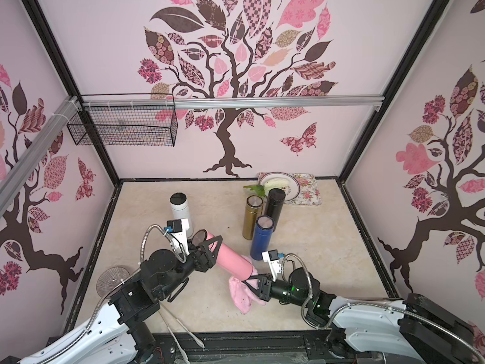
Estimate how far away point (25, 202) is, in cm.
69.0
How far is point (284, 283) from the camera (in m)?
0.702
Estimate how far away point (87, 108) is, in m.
0.924
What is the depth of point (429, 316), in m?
0.453
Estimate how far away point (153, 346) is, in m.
0.667
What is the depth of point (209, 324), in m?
0.802
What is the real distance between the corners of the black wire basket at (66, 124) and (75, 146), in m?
0.080
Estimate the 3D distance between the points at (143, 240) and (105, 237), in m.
0.638
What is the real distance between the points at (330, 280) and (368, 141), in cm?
64.2
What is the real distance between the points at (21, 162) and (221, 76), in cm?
69.9
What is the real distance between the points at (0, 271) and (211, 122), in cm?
86.2
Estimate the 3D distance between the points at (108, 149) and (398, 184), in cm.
123.3
